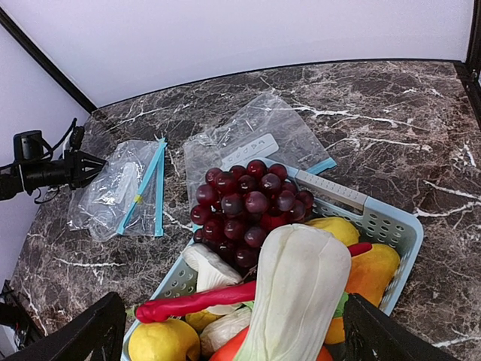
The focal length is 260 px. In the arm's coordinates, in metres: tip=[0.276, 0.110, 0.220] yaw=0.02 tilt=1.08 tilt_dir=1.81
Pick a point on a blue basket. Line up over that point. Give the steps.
Blue basket: at (386, 225)
Where the gripper would land: (273, 318)
Offset right in the image ~ 0.098 m
Offset up in the image ~ 0.077 m
Image right, in the arm's axes = (cos(yaw), sin(yaw)) = (cos(0.02), sin(0.02)) = (1.000, 0.020)
Image up, in the arm's axes = (-sin(yaw), cos(yaw)) = (-0.020, 1.000)
Move = offset right * image right + offset up * image up = 0.098 * (1.000, 0.020) + 0.077 * (-0.020, 1.000) = (0.096, 0.079) m
Goal = tip + move = (0.276, 0.110) + (0.096, 0.079) = (0.372, 0.189) m
Length of the move = sqrt(0.096**2 + 0.079**2) = 0.124 m
Lined up already (within 0.02 m)? 0.124 >= 0.02, so no
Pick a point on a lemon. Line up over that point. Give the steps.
Lemon: at (170, 340)
Where the gripper would land: (273, 318)
Offset right in the image ~ -0.119 m
Offset up in the image ~ -0.019 m
Image right, in the arm's axes = (cos(yaw), sin(yaw)) = (cos(0.02), sin(0.02)) = (1.000, 0.020)
Image up, in the arm's axes = (-sin(yaw), cos(yaw)) = (-0.020, 1.000)
Move = offset right * image right + offset up * image up = -0.119 * (1.000, 0.020) + (-0.019) * (-0.020, 1.000) = (-0.119, -0.021) m
Goal = tip + move = (0.276, 0.110) + (-0.119, -0.021) = (0.157, 0.089) m
Length of the move = sqrt((-0.119)**2 + (-0.021)**2) = 0.121 m
Lined up already (within 0.02 m)? 0.121 >= 0.02, so no
